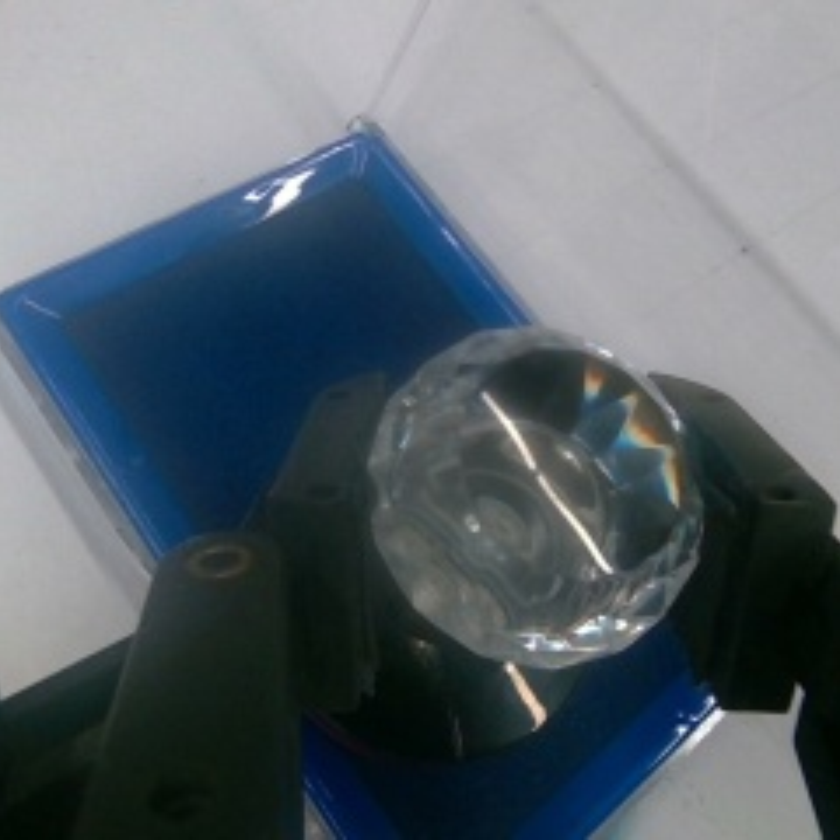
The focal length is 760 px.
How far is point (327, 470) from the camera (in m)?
0.082
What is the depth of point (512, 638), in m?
0.081
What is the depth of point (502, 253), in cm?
17.8
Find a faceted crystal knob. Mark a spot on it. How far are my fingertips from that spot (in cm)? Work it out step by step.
Where the fingertips would meet: at (513, 464), depth: about 11.2 cm
Faceted crystal knob: at (540, 502), depth: about 8.2 cm
Forward = object depth - fingertip depth = 8.2 - 11.2 = -3.0 cm
Right of the fingertips: about 0.1 cm
Down from the fingertips: about 0.2 cm
Distance = sqrt(forward^2 + right^2 + down^2) = sqrt((-3.0)^2 + 0.1^2 + 0.2^2) = 3.0 cm
